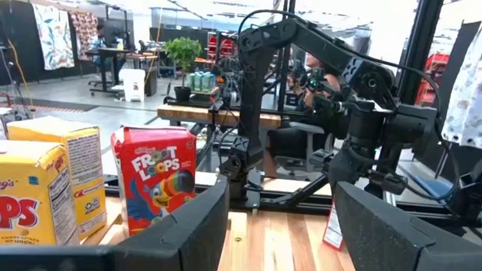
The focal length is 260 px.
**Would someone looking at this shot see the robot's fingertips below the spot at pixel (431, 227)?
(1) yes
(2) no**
2

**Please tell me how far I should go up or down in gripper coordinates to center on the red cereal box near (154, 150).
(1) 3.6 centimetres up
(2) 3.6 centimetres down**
2

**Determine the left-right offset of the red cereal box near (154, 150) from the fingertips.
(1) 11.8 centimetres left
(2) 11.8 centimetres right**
1

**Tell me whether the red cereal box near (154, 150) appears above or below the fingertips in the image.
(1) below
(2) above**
2

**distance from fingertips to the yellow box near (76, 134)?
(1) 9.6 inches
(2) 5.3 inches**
1

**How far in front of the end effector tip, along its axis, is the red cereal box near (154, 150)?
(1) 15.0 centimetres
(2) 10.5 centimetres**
1

